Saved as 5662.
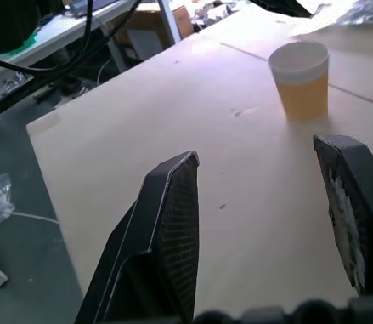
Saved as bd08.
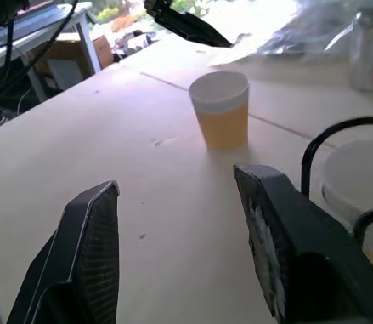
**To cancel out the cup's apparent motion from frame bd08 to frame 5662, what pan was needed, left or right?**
right

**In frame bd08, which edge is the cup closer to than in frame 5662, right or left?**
left

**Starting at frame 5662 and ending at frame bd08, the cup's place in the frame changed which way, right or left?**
left

